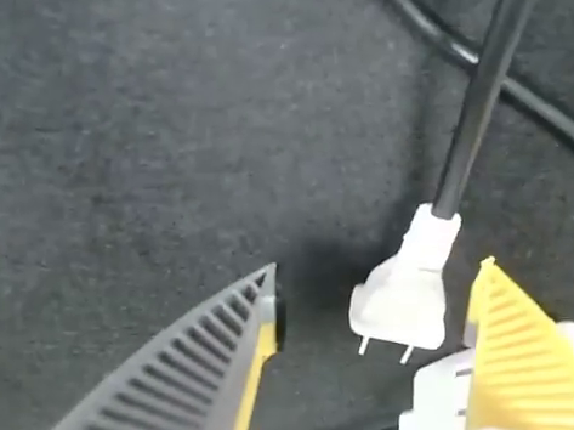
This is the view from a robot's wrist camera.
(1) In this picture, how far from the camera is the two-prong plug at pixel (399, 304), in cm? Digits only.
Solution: 13.5
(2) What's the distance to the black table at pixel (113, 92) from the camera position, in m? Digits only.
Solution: 0.119
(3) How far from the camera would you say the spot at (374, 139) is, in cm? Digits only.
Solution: 12.0
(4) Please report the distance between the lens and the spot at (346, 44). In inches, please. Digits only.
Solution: 4.3
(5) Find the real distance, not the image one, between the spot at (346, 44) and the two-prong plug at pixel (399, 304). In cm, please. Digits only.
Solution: 6.4
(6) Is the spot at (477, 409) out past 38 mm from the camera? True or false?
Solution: True.
